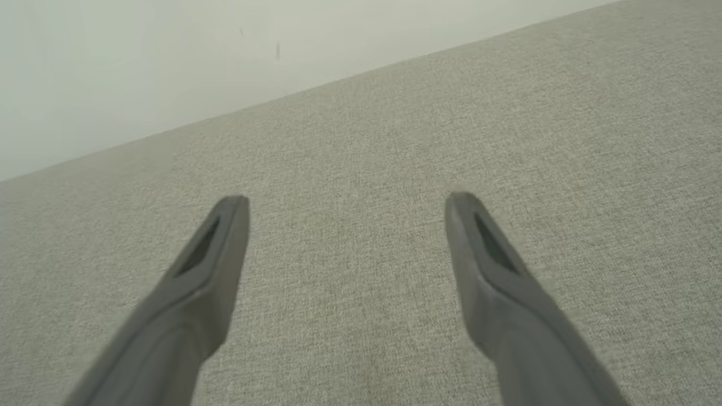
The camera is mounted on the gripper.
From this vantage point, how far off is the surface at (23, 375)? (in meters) 0.246 m.
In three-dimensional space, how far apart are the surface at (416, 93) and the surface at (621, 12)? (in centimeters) 19.1 cm.
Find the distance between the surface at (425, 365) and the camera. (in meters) 0.190 m.
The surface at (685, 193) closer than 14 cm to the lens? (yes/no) No.
